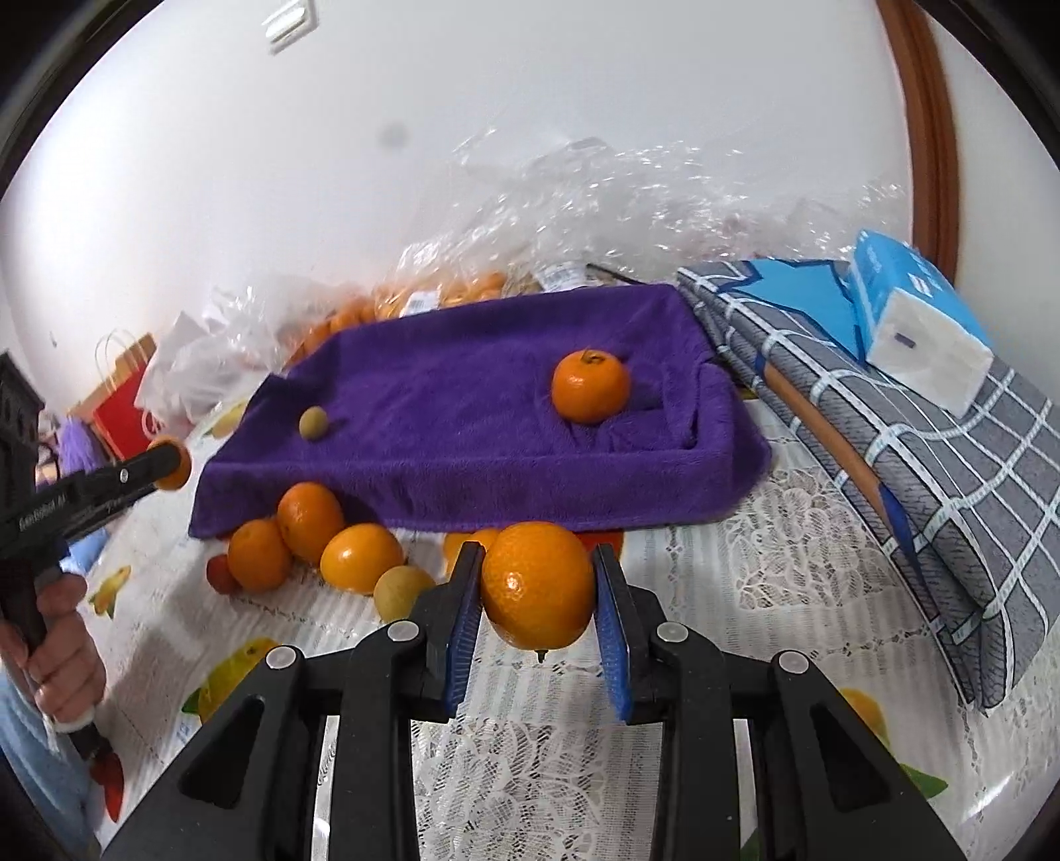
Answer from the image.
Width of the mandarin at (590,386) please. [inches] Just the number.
1.7
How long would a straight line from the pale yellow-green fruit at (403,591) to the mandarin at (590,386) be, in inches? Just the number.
5.3
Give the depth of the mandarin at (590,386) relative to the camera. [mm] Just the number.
208
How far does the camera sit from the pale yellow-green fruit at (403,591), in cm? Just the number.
14.6
